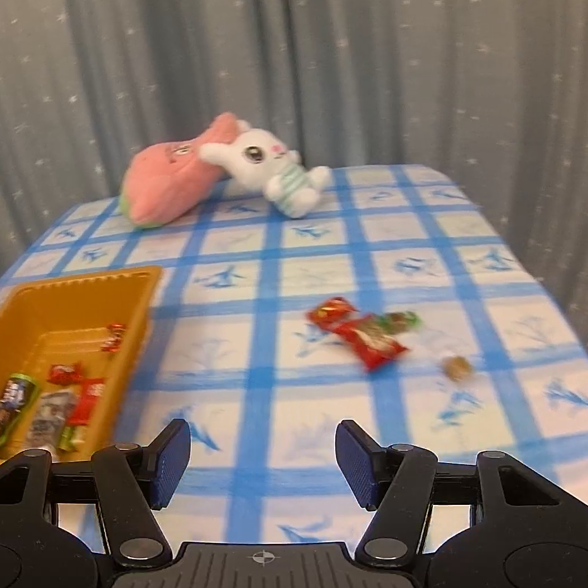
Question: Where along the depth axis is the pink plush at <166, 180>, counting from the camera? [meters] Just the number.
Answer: 0.611

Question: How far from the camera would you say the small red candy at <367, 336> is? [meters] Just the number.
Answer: 0.377

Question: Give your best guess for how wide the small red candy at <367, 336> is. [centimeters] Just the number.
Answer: 3.7

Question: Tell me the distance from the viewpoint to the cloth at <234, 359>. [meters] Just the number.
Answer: 0.420

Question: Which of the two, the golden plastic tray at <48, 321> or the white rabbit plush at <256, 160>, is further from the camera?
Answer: white rabbit plush

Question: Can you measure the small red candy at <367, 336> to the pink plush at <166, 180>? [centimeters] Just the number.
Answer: 41.5

